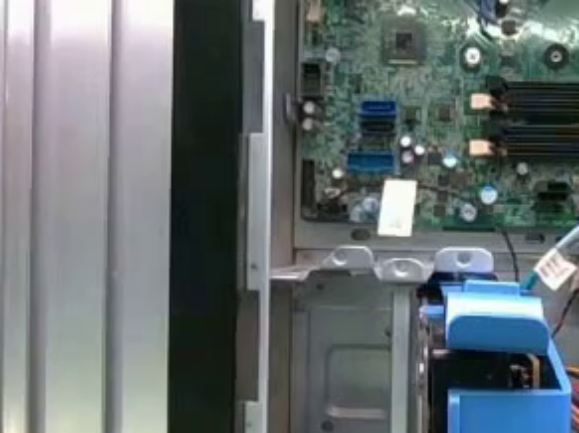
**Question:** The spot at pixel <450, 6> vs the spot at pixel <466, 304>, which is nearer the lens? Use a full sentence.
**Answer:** Of the spot at pixel <450, 6> and the spot at pixel <466, 304>, the lower depth value goes to the spot at pixel <466, 304>.

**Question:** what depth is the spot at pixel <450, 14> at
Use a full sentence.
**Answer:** Measured from the camera, the spot at pixel <450, 14> is 36.5 cm away.

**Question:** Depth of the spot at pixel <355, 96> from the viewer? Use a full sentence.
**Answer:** Measured from the camera, the spot at pixel <355, 96> is 37.1 cm away.

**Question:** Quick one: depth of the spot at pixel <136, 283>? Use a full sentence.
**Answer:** The distance between the camera and the spot at pixel <136, 283> comes out to 41.1 cm.

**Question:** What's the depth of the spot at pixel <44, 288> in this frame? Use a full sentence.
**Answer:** The distance from the camera to the spot at pixel <44, 288> is 42.0 cm.

